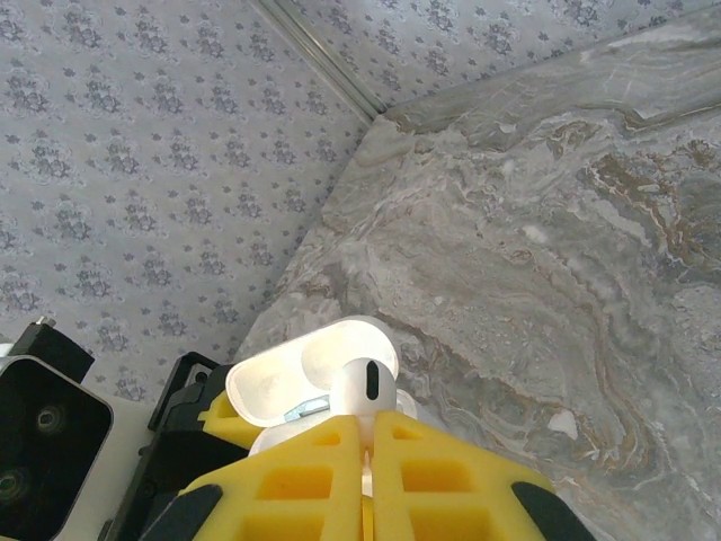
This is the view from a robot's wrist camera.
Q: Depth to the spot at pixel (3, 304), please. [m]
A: 0.570 m
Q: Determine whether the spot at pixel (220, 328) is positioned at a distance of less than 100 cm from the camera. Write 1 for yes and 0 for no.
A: 1
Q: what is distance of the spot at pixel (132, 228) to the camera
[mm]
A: 647 mm
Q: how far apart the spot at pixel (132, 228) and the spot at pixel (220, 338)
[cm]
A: 22.4 cm
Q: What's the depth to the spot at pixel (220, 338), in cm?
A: 73.8 cm
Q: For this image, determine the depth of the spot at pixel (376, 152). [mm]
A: 739 mm
